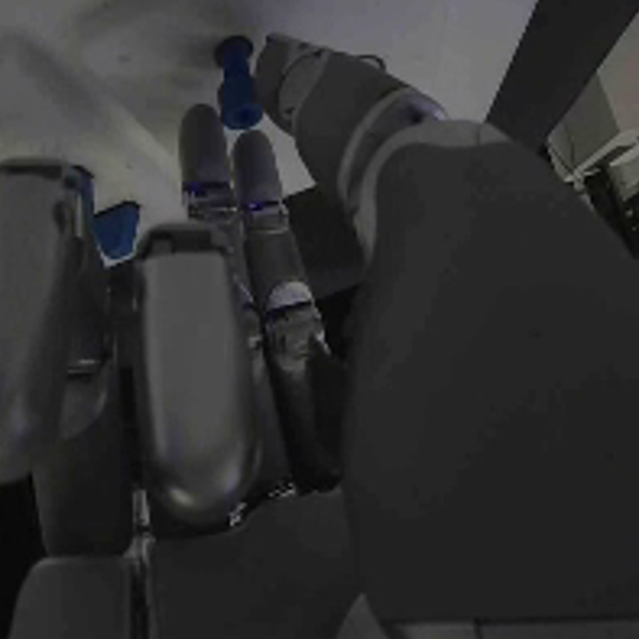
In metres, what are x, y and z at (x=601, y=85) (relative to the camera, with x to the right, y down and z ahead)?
(0.854, -0.548, 1.053)

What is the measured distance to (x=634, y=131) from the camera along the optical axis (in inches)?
42.98

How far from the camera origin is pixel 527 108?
0.246m

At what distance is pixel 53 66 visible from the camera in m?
0.104

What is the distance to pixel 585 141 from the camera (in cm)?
119.1

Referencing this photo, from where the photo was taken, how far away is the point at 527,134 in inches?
11.44

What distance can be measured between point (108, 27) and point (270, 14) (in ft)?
0.149

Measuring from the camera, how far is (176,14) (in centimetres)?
10.0

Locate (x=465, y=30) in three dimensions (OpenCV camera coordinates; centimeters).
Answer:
(5.8, -9.3, 15.2)

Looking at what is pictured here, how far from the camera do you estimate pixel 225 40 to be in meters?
0.114

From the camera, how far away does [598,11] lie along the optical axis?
0.527ft

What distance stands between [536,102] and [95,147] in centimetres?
25.2

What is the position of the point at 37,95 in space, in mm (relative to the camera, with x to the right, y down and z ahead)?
(-87, -50, 110)

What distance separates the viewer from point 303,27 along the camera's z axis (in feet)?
0.394

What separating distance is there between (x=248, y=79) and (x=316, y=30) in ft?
0.088
